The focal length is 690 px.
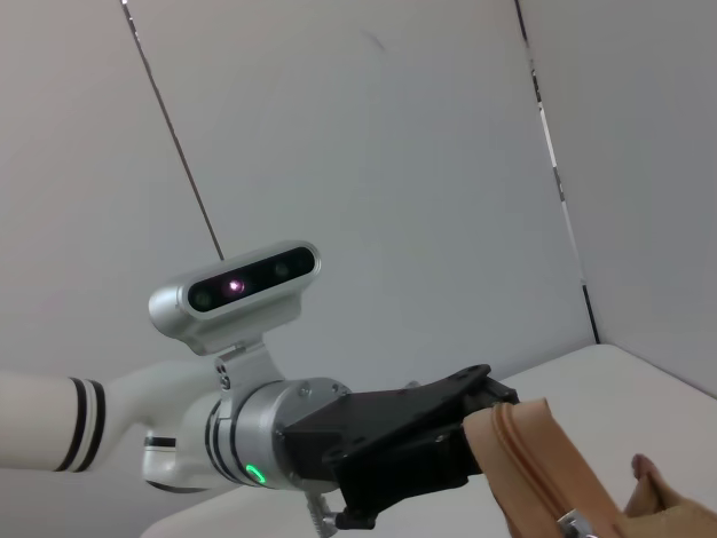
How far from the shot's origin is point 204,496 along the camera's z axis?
81.8 centimetres

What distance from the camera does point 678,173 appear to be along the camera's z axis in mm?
622

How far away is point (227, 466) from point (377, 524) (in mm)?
328

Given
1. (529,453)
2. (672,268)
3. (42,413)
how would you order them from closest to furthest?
(529,453)
(42,413)
(672,268)

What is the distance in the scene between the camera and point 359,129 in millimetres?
779

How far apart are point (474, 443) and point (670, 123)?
19.01 inches

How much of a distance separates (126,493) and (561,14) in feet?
2.338

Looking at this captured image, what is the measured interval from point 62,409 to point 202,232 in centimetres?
36.9

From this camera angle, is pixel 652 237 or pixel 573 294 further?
pixel 573 294

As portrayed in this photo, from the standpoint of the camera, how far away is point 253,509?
0.753 meters

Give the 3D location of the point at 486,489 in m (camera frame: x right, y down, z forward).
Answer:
(0.122, 0.210, 0.662)

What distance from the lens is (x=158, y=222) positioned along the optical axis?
2.458 feet

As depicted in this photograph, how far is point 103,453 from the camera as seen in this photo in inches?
16.75

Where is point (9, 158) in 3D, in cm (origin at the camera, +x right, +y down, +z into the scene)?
(-34.8, -11.1, 70.4)

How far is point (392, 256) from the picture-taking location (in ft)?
2.684

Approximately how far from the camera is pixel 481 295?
0.854 m

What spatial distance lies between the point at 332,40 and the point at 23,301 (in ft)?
1.403

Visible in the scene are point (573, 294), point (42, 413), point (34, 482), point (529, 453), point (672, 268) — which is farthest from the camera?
point (573, 294)

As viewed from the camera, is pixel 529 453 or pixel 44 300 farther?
pixel 44 300

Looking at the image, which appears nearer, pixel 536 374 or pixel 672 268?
pixel 672 268

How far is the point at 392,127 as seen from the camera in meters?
0.788

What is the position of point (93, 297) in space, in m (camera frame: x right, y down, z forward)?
(-0.283, 0.030, 0.749)

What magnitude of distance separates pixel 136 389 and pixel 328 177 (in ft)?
1.321
